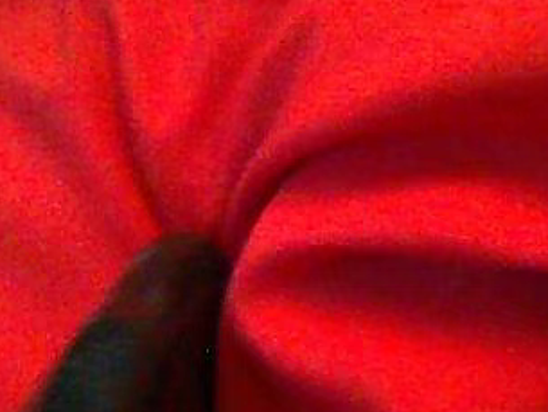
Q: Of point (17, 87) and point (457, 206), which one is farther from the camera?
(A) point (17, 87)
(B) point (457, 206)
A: A
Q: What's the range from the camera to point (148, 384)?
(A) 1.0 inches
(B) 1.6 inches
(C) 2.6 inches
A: C
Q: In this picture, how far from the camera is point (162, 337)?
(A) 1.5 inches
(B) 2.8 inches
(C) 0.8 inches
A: B
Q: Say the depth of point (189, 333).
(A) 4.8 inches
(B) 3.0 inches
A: B
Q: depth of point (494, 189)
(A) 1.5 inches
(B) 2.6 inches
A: B
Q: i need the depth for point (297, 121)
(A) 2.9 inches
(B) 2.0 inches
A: A
